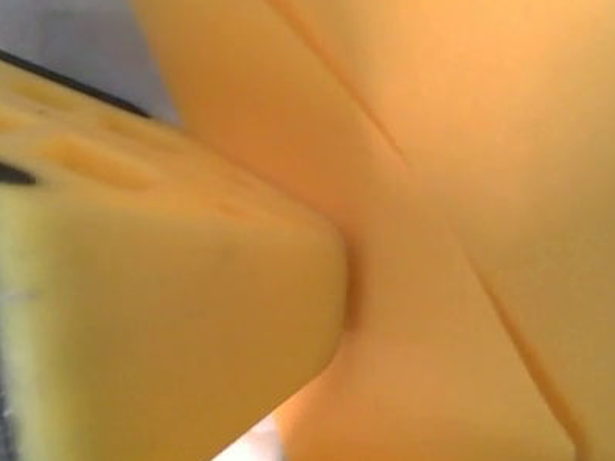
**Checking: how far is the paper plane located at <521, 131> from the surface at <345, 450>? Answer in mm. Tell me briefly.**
Straight-line distance, the paper plane located at <521, 131> to the surface at <345, 450>: 46 millimetres.

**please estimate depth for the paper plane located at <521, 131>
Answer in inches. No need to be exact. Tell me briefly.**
From the lens, the paper plane located at <521, 131> is about 2 inches away.

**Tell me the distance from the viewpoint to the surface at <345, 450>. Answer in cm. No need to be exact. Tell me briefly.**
The surface at <345, 450> lies at roughly 8 centimetres from the camera.

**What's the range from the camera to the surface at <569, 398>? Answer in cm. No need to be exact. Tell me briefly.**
Seen from the camera, the surface at <569, 398> lies at a depth of 6 centimetres.

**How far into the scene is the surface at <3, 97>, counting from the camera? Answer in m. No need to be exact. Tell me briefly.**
The surface at <3, 97> is at a depth of 0.06 metres.

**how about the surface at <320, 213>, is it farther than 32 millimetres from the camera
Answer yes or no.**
Yes

